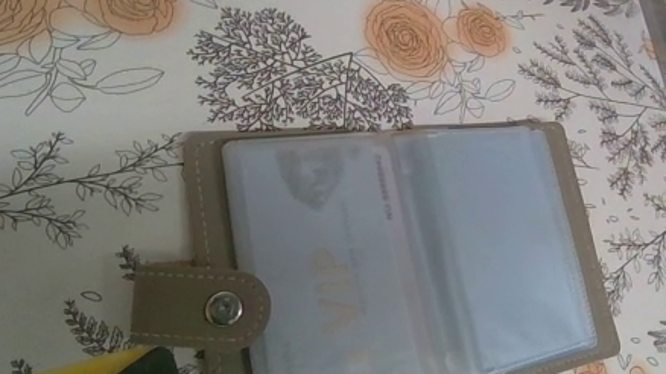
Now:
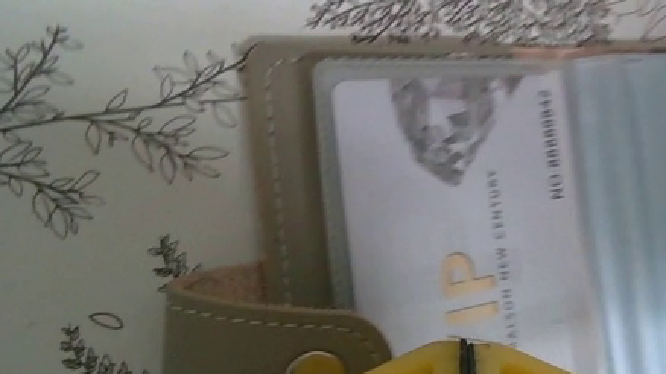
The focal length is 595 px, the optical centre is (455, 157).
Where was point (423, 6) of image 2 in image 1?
[281, 105]
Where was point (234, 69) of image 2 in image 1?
[164, 148]
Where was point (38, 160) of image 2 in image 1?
[49, 205]
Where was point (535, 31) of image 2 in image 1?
[358, 113]
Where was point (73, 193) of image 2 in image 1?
[70, 223]
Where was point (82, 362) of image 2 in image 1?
[77, 321]
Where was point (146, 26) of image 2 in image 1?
[110, 128]
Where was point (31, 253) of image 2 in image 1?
[45, 258]
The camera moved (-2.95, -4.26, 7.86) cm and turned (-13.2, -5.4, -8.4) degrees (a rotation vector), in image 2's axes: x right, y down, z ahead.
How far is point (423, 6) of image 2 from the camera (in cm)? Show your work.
Match in image 1: (281, 105)
Lens distortion: small
With the camera's turn undone = (281, 105) rotated by (13.2, 5.4, 8.4) degrees = (353, -57)
Disparity in x = 353 - 423 = -70 px
Pixels from centre = 353 - 455 = -102 px
Depth = (focal length * move right - pixels from centre * move ahead) / disparity = (595 * (-2.95) - (-102) * 7.86) / (-70) = (-1755.25 - (-801.72)) / (-70) = -953.53 / (-70) = 13.6 cm
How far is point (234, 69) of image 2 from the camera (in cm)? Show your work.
Match in image 1: (164, 148)
Lens distortion: small
With the camera's turn undone = (164, 148) rotated by (13.2, 5.4, 8.4) degrees = (236, -27)
Disparity in y = -27 - 69 = -96 px
Pixels from centre = -27 - 157 = -184 px
Depth = (focal length * move down - pixels from centre * move ahead) / disparity = (595 * (-4.26) - (-184) * 7.86) / (-96) = (-2534.7 - (-1446.24)) / (-96) = -1088.46 / (-96) = 11.3 cm
